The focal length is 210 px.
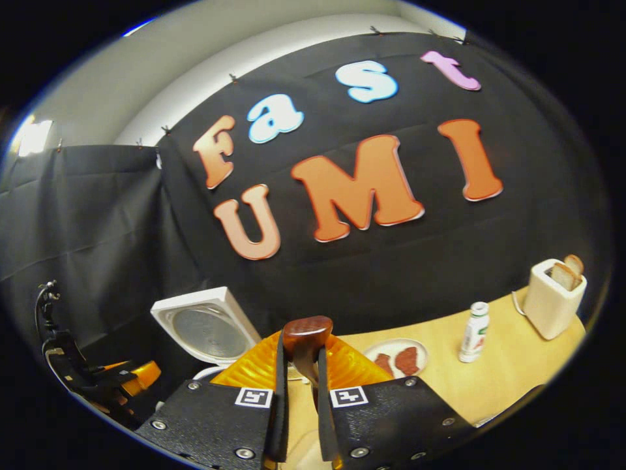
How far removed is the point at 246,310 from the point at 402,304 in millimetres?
749

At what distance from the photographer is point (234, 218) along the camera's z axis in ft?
2.731

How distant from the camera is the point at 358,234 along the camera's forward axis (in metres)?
0.668

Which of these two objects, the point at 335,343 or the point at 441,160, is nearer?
the point at 335,343

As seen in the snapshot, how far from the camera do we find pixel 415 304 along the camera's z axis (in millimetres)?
650

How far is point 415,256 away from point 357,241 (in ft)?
0.671

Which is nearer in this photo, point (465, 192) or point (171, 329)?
point (171, 329)

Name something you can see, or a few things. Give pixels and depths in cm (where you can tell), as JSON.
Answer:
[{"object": "wooden table", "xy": [499, 378]}, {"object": "small white bottle", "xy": [474, 331]}, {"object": "cooker lid", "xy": [208, 329], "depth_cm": 39.4}]

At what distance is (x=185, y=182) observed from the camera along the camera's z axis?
908 mm

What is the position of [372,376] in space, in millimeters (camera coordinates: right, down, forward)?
(31, 78, 77)

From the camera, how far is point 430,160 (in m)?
0.529

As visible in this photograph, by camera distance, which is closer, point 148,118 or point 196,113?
point 196,113

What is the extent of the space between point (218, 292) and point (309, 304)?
1.720ft

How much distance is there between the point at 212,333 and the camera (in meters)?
0.398

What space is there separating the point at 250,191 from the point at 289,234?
0.243 metres

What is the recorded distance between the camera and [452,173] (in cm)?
51.3

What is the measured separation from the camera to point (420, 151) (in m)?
0.533

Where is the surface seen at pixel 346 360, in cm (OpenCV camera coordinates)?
(2.0, 7.8, 9.5)
